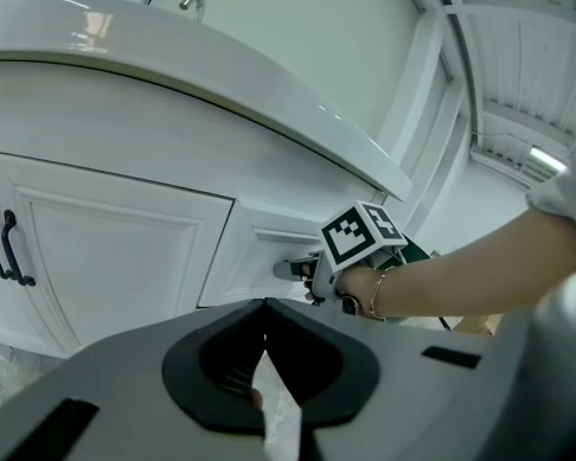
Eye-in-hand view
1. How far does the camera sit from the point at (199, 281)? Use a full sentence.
The range from the camera to the point at (199, 281) is 0.244 m.
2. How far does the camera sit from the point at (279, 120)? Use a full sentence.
The range from the camera to the point at (279, 120) is 0.141 m.
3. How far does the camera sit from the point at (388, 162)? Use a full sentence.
The range from the camera to the point at (388, 162) is 0.264 m.
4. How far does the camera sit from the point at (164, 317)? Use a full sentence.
The range from the camera to the point at (164, 317) is 0.250 m.
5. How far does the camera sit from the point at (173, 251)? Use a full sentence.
The range from the camera to the point at (173, 251) is 0.195 m.
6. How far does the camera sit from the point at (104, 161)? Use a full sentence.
The range from the camera to the point at (104, 161) is 0.104 m.
